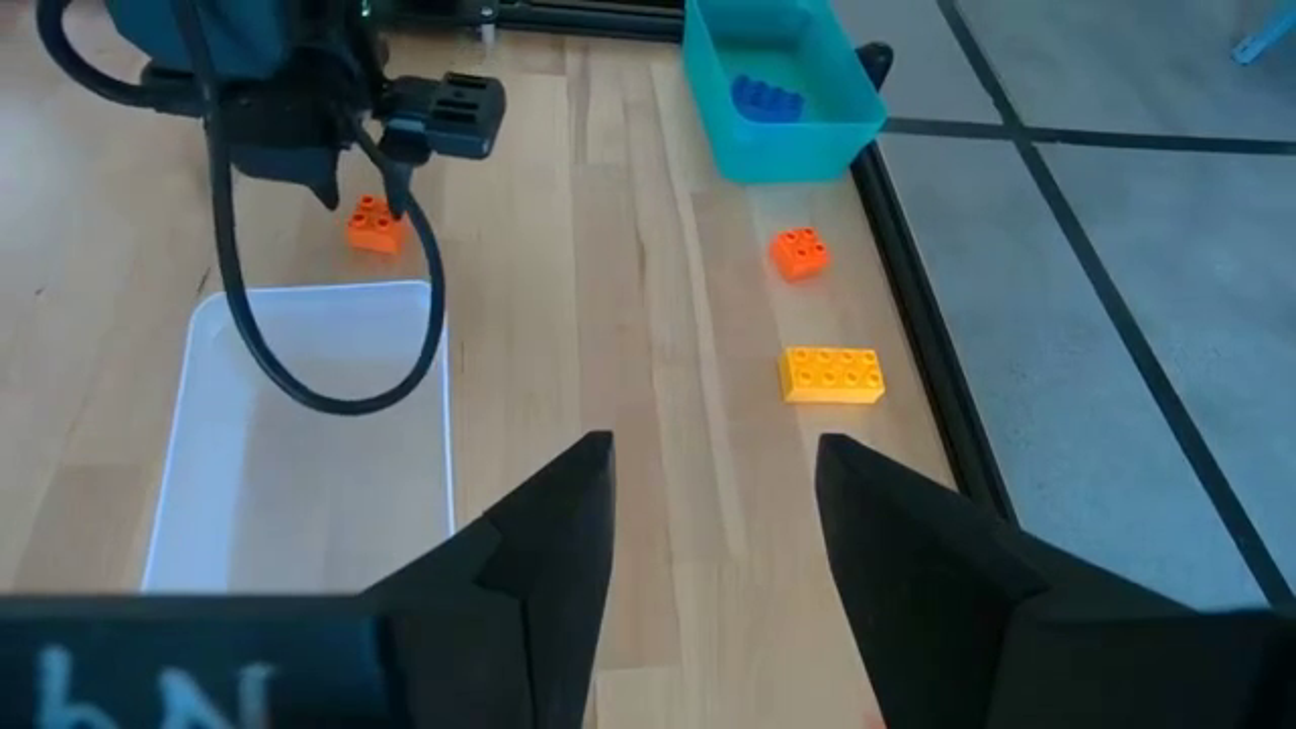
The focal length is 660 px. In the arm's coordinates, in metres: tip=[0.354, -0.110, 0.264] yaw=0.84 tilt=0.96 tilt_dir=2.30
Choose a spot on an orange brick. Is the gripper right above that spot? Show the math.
Orange brick: pixel (825, 375)
Where the gripper would land: (584, 698)
Gap right in the image ≈ 0.146 m
Gap up in the image ≈ 0.192 m
Image right, in the arm's axes = (cos(yaw), sin(yaw)) = (cos(0.84), sin(0.84)) = (0.667, 0.745)
Image up, in the arm's axes = (-sin(yaw), cos(yaw)) = (-0.745, 0.667)
Move = gap right × image right + gap up × image up = 0.146 × (0.667, 0.745) + 0.192 × (-0.745, 0.667) = (-0.046, 0.237) m
New position = tip + move = (0.354, -0.110) + (-0.046, 0.237) = (0.308, 0.127) m
Distance to move = √((-0.046)² + 0.237²) = 0.241 m
Lined up (within 0.02 m)? 0.241 ≥ 0.02, so no
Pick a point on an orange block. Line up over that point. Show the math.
Orange block: pixel (798, 252)
Where the gripper would land: (584, 698)
Gap right in the image ≈ 0.140 m
Gap up in the image ≈ 0.298 m
Image right, in the arm's axes = (cos(yaw), sin(yaw)) = (cos(0.84), sin(0.84)) = (0.667, 0.745)
Image up, in the arm's axes = (-sin(yaw), cos(yaw)) = (-0.745, 0.667)
Move = gap right × image right + gap up × image up = 0.140 × (0.667, 0.745) + 0.298 × (-0.745, 0.667) = (-0.129, 0.303) m
New position = tip + move = (0.354, -0.110) + (-0.129, 0.303) = (0.225, 0.193) m
Distance to move = √((-0.129)² + 0.303²) = 0.329 m
Lined up already (within 0.02 m)? 0.329 ≥ 0.02, so no
